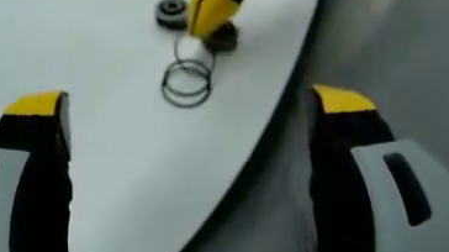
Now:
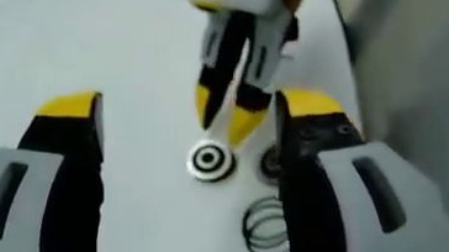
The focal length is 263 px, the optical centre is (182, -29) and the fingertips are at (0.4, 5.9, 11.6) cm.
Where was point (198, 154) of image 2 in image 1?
[165, 2]
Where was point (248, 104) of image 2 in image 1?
out of view
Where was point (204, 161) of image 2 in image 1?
[169, 7]
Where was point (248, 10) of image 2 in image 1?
out of view
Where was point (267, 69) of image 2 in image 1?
out of view
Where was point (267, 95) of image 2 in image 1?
out of view
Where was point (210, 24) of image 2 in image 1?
out of view
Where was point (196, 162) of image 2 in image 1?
[163, 7]
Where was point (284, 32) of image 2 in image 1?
out of view
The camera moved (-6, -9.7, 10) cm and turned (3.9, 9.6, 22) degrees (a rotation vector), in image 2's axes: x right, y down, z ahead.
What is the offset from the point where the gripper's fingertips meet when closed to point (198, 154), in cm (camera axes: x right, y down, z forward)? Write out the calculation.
In image 1: (165, 2)
Lens distortion: too large to triangulate
Depth ≈ 19.7 cm
Right of the camera ≈ 1.4 cm
Down from the camera ≈ 16.5 cm
Offset = (right, down, depth) - fingertips = (1.4, 16.5, 19.7) - (0.4, 5.9, 11.6) = (1.0, 10.6, 8.1) cm
Would closing now pinch that exact spot? no
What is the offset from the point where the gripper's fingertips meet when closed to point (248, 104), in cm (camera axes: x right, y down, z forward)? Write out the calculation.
In image 1: out of view, so can't triangulate
Depth ≈ 19.3 cm
Right of the camera ≈ 5.4 cm
Down from the camera ≈ 10.9 cm
Offset = (right, down, depth) - fingertips = (5.4, 10.9, 19.3) - (0.4, 5.9, 11.6) = (5.0, 5.0, 7.7) cm
Would closing now pinch that exact spot? no
